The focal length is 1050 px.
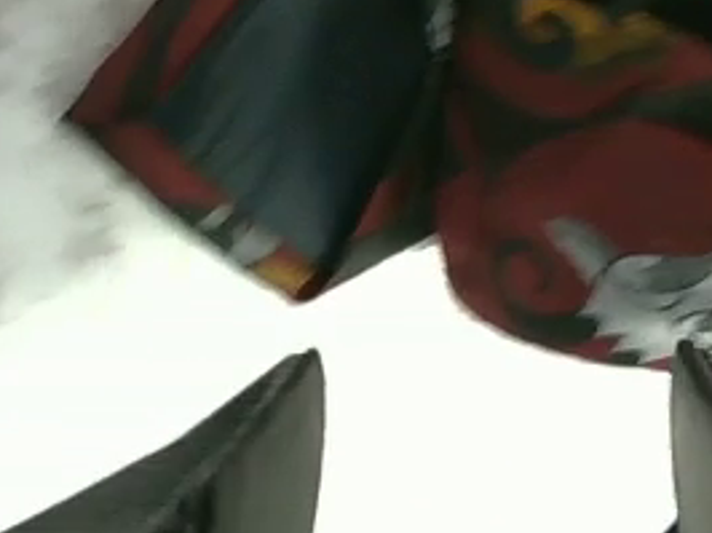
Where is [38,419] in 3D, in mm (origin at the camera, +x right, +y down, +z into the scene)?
(-47, 23, 167)

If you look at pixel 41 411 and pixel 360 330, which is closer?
pixel 41 411

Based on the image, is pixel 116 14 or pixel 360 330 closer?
pixel 116 14

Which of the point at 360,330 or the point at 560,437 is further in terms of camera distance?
the point at 560,437

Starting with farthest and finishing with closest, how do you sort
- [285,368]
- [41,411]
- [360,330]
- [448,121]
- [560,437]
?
1. [560,437]
2. [360,330]
3. [448,121]
4. [41,411]
5. [285,368]

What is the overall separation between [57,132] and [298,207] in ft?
0.129

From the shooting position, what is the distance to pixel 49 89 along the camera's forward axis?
0.480 feet

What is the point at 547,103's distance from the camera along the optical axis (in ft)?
0.566

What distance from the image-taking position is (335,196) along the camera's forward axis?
0.582ft

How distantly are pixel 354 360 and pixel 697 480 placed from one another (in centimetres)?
10.2

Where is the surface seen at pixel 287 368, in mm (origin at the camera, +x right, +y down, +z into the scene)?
(-8, 13, 140)

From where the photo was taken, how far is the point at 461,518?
0.911ft

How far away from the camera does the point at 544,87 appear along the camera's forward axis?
0.565 ft

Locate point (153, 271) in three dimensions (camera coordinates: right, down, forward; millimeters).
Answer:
(-31, 1, 172)

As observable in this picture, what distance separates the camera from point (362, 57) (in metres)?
0.171

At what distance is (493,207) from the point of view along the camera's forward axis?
18.1 centimetres

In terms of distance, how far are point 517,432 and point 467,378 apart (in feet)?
0.125

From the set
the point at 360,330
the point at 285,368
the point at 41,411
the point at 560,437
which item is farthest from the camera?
the point at 560,437

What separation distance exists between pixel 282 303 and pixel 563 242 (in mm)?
54

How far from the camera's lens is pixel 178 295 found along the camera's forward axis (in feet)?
0.581

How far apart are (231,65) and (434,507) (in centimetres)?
14.8

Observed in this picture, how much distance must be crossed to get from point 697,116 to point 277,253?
0.236ft

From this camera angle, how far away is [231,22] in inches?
5.96
